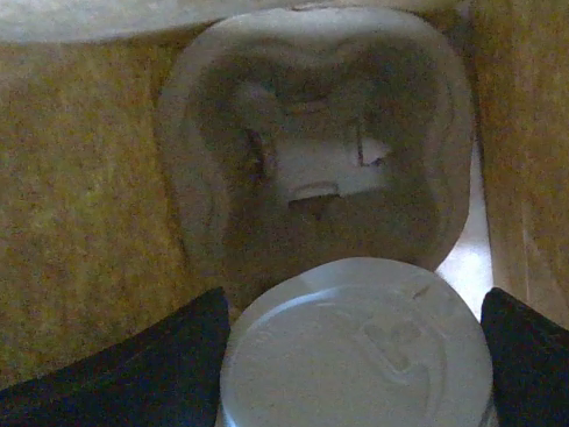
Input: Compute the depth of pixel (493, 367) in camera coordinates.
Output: Maybe 4.6 inches.
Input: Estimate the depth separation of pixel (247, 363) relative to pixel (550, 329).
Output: Pixel (247, 363) sits 1.1 inches further back.
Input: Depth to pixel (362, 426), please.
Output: Its depth is about 4.5 inches.
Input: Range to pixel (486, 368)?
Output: Its depth is about 4.6 inches.
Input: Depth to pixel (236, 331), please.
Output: Approximately 5.2 inches.
